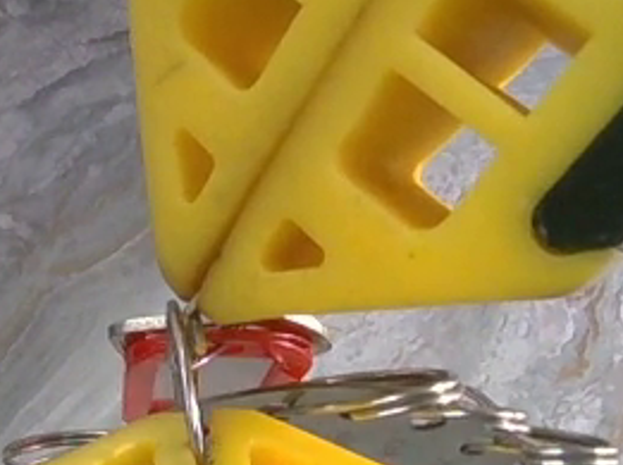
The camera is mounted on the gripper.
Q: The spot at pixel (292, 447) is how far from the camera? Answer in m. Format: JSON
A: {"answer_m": 0.085}
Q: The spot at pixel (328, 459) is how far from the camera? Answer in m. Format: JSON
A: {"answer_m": 0.083}
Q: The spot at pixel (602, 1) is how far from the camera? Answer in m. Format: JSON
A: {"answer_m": 0.063}
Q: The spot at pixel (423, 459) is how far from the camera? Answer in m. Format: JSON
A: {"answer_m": 0.118}
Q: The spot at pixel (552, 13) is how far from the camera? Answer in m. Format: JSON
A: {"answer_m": 0.066}
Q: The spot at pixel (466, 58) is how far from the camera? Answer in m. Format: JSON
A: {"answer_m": 0.076}
